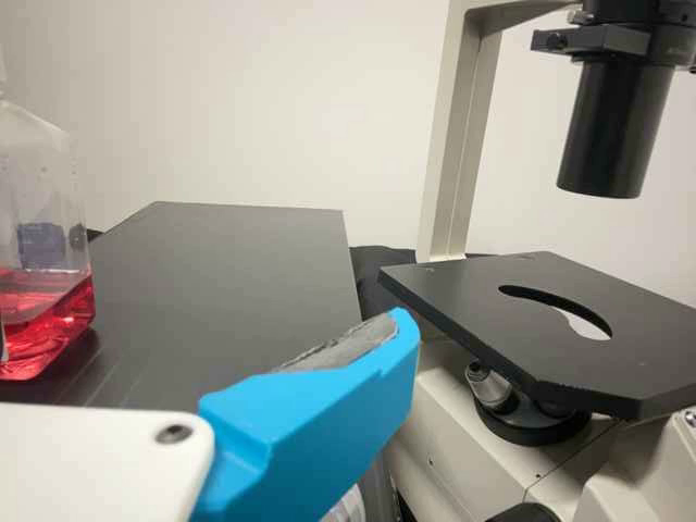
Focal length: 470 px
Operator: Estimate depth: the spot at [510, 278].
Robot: roughly 35.6 cm
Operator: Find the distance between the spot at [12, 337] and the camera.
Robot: roughly 22.8 cm
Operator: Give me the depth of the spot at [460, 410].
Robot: roughly 34.2 cm
